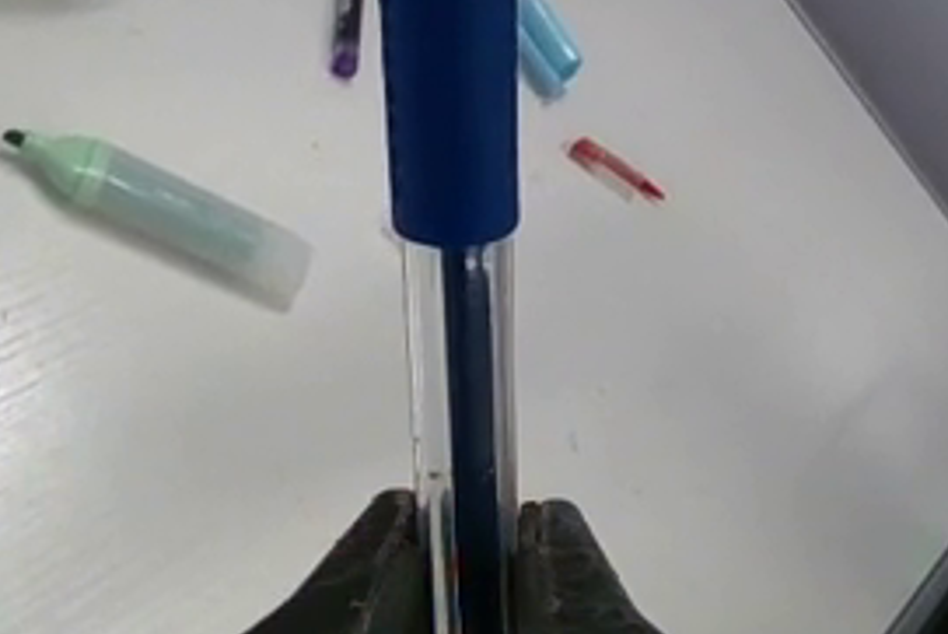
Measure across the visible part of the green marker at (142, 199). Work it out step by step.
Actual size ~ 10.4 cm
Edge pixels: (9, 133), (303, 280)
Size in pixels = sqrt((303 - 9)**2 + (280 - 133)**2) = 329 px
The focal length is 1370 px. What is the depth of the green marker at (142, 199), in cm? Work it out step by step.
Distance from the camera = focal length * actual size / size in pixels = 1370 * 10.4 / 329 = 43.3 cm
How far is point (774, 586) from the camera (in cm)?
54.2
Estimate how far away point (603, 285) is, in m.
0.566
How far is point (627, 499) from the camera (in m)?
0.515
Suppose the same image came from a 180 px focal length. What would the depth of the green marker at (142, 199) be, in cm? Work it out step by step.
Distance from the camera = focal length * actual size / size in pixels = 180 * 10.4 / 329 = 5.7 cm
